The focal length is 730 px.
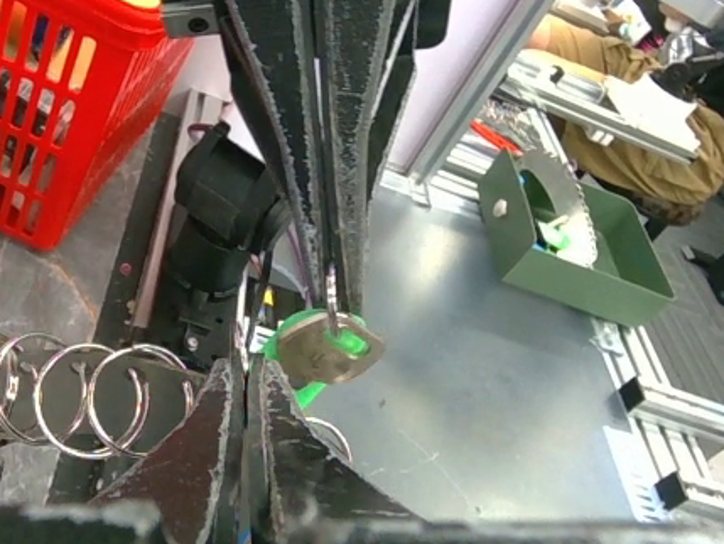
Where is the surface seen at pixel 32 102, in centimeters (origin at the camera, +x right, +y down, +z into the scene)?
(-21.6, -11.2, 45.3)

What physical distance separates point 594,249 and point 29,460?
72.0 cm

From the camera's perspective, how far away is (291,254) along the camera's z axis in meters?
0.705

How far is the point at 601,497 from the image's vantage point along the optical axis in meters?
0.678

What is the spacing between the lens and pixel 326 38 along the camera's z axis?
0.149 metres

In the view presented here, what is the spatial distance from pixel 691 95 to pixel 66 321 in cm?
134.2

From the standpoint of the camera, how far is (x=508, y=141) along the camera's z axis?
1.097 m

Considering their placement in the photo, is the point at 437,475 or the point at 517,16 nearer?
the point at 437,475

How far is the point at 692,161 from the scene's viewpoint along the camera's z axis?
1538mm

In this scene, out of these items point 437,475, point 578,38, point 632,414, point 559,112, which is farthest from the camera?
point 578,38

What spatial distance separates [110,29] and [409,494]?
398mm

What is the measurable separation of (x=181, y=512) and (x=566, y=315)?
834 millimetres

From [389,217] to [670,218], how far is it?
3.640 ft

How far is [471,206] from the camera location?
0.944 m

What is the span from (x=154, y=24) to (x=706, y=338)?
276.4cm

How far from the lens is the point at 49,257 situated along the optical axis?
1.839 ft

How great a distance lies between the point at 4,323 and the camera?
49.7cm

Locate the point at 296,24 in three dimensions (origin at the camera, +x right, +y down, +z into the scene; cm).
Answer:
(-1.4, -5.0, 14.8)

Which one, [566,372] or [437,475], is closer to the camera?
[437,475]

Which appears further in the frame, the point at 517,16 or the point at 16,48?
the point at 517,16

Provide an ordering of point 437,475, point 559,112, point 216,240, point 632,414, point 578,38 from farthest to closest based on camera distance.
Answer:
point 578,38 → point 559,112 → point 632,414 → point 437,475 → point 216,240

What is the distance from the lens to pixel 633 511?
0.687 meters

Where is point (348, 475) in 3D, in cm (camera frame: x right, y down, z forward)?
(-0.2, 2.5, 8.9)
